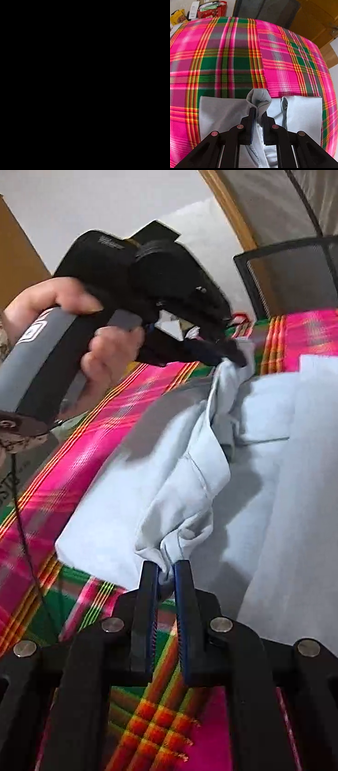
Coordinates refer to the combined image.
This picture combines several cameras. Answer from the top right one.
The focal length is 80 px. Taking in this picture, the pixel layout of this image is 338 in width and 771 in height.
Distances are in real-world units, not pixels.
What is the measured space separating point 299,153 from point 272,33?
1.080ft

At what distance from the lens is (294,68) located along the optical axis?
228 millimetres

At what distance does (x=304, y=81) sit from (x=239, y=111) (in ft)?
0.678

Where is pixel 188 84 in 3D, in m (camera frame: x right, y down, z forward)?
(-0.138, -0.002, 0.137)

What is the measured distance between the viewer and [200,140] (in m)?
0.105

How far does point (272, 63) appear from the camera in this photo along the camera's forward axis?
0.209m

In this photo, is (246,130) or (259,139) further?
(259,139)

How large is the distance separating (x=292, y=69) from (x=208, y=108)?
23.2 cm

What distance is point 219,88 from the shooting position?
153 mm

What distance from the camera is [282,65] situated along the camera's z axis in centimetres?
21.6

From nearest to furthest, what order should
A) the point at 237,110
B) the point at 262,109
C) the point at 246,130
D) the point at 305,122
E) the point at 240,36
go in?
the point at 246,130, the point at 262,109, the point at 237,110, the point at 305,122, the point at 240,36

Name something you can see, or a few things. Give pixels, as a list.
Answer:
- dark mesh chair [266, 7]

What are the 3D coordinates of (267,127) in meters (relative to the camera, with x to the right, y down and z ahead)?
(0.014, 0.046, 0.081)

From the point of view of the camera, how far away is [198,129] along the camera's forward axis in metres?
0.114

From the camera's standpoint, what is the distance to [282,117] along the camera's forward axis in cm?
15.5

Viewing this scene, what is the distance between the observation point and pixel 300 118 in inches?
5.98

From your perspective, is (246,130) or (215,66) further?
(215,66)

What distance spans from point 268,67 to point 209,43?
6.68 inches
